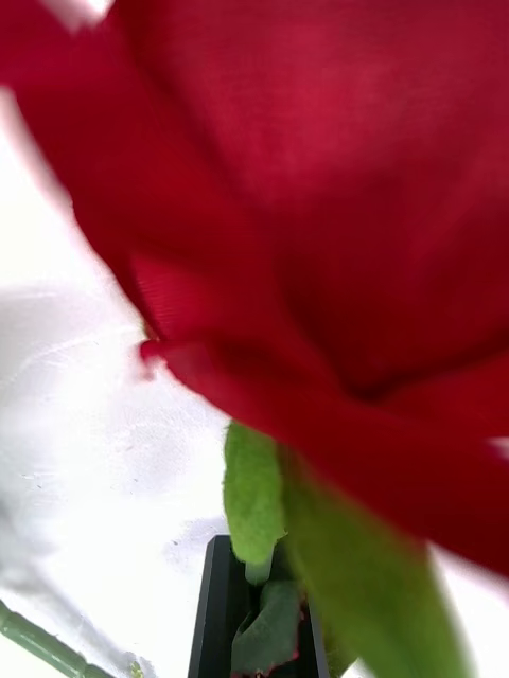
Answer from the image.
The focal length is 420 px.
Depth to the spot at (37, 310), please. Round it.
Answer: ~0.10 metres
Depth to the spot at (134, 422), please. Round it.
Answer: ~0.10 metres
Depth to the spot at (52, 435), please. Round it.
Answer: ~0.11 metres
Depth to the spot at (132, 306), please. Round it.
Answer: ~0.09 metres
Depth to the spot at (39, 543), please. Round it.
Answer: ~0.11 metres
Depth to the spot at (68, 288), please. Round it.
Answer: ~0.09 metres
